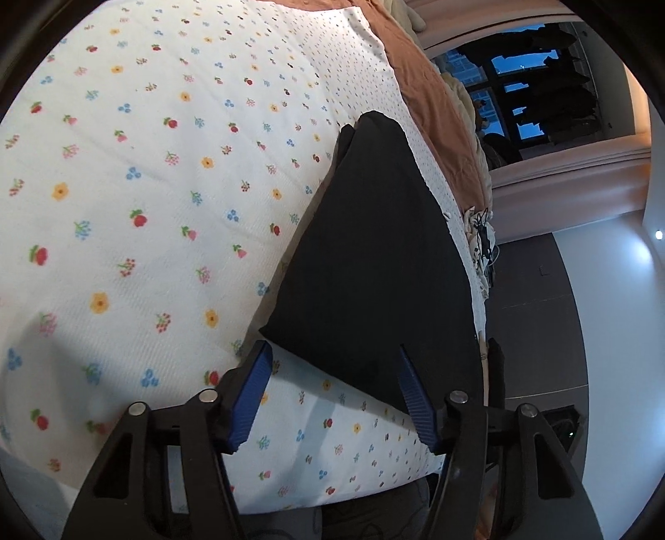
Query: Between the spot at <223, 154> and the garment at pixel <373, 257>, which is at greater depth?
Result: The garment at pixel <373, 257>.
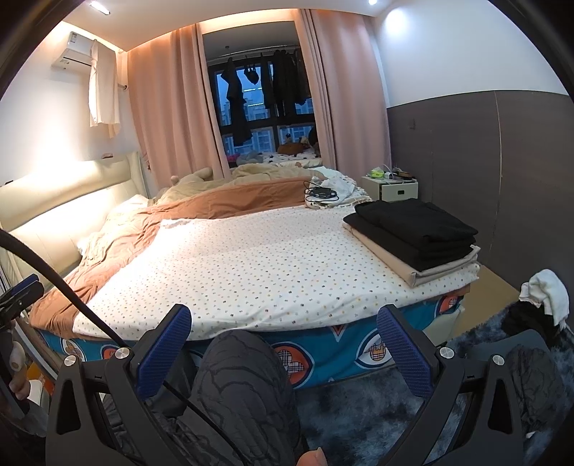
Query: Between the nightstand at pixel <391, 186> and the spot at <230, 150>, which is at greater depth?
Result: The spot at <230, 150>.
